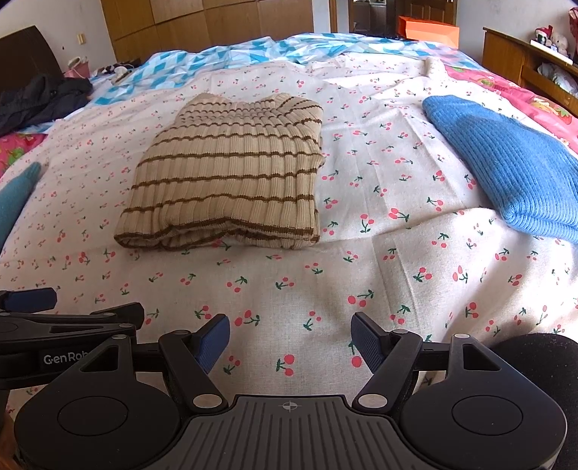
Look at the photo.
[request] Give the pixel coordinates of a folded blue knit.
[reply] 517,175
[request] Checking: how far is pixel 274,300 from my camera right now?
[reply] I'd say 7.3 inches.
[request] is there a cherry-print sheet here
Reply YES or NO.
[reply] YES
